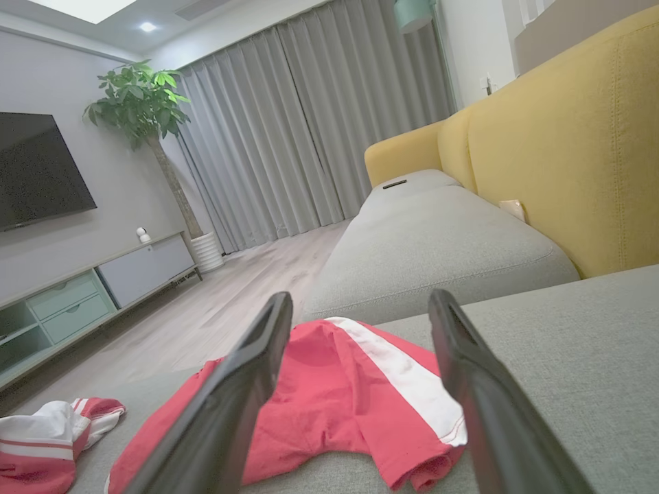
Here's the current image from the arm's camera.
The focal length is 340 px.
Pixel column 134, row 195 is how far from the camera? It's 3.23 m away.
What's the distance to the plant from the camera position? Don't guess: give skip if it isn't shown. Roughly 3.13 m.
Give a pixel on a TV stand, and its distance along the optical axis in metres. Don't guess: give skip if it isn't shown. column 53, row 302, 1.97 m
